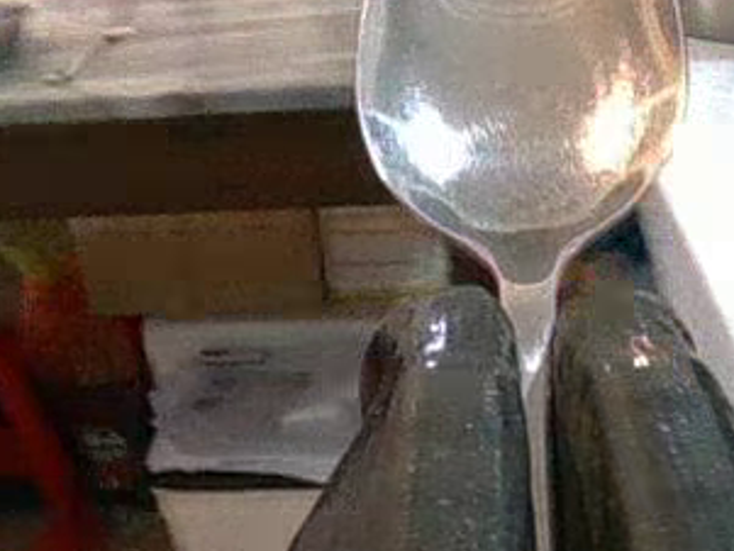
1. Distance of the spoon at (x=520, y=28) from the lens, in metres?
roughly 0.123 m
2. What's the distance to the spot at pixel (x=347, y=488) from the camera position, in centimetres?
roughly 7.0 cm
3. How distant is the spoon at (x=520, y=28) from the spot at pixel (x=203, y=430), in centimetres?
roughly 104.9 cm
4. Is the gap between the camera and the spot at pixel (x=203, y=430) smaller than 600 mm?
nope
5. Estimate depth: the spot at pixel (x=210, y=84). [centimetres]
roughly 66.0 cm
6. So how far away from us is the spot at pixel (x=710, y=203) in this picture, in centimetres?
roughly 40.5 cm
